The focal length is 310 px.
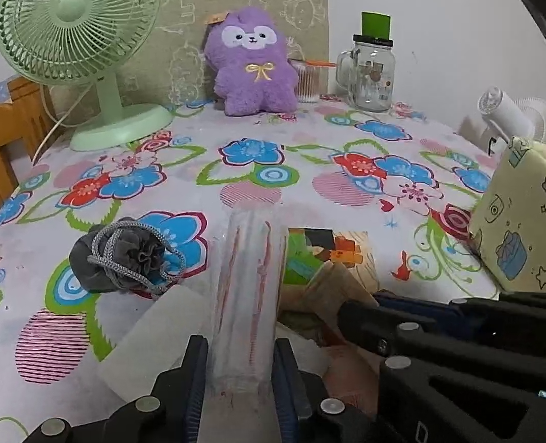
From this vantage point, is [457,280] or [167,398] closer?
[167,398]

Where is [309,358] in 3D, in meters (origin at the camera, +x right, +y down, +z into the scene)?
(0.017, 0.058, 0.126)

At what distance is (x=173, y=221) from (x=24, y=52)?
1.014ft

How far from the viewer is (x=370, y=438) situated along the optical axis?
0.058 meters

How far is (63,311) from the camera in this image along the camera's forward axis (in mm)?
164

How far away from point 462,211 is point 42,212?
42.4 centimetres

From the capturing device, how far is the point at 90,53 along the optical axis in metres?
0.297

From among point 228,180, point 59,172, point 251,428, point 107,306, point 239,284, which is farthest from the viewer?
point 59,172

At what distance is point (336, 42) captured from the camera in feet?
1.891

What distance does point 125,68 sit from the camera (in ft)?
1.624

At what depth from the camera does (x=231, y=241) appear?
14.2 centimetres

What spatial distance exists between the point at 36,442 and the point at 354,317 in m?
0.121

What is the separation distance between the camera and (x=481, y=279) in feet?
0.643

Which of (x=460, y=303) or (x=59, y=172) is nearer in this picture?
(x=460, y=303)

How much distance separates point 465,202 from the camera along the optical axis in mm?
284

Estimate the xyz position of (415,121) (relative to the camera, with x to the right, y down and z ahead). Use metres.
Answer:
(0.258, -0.186, 0.507)

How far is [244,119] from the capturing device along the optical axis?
45.8 centimetres

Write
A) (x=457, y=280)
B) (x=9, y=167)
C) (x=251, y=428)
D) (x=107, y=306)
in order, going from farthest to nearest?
(x=9, y=167), (x=457, y=280), (x=107, y=306), (x=251, y=428)

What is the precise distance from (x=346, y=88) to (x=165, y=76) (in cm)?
33.5

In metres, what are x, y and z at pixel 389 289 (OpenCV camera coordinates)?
(0.075, 0.041, 0.188)

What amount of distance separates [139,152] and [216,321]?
322mm

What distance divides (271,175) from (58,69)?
298mm

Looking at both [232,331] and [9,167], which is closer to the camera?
[232,331]
